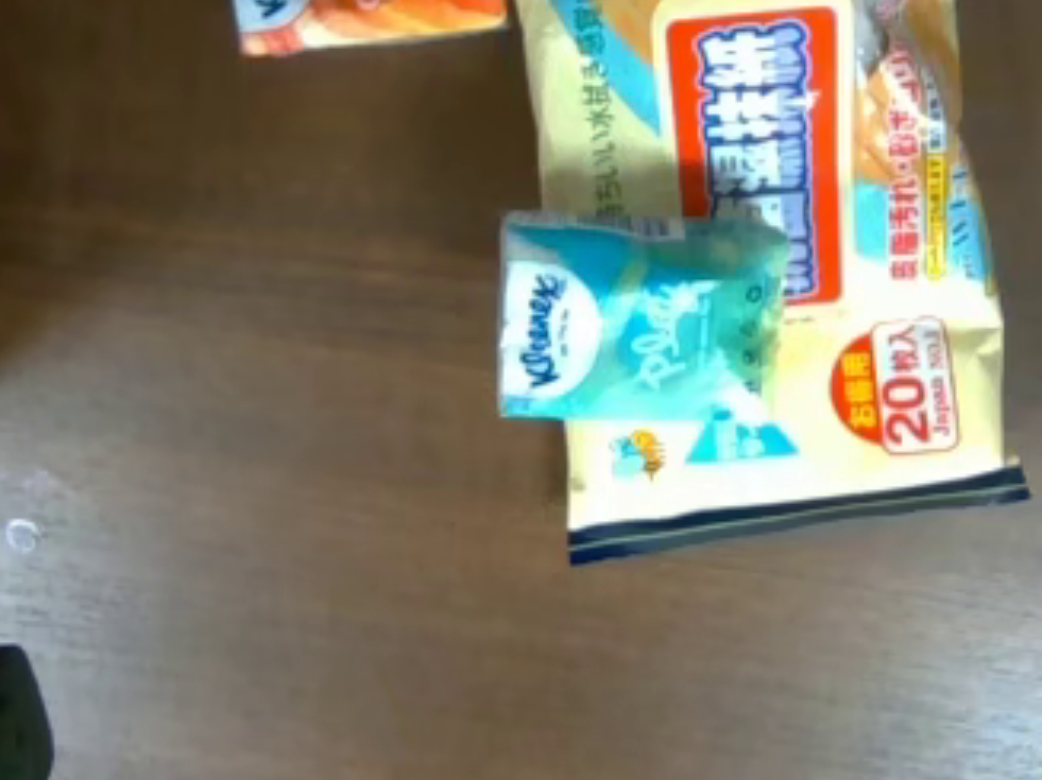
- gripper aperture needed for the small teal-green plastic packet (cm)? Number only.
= 7.2
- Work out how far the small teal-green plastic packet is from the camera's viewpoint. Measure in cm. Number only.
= 26.3
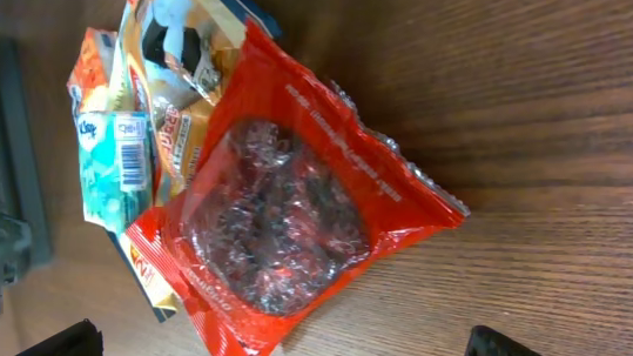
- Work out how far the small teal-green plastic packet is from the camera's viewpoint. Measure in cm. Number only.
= 22.6
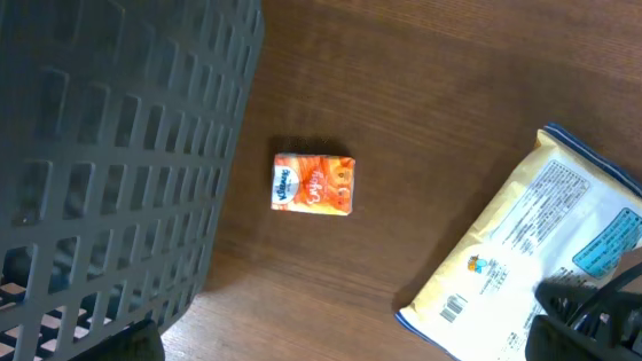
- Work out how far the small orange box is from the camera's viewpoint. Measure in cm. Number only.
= 34.3
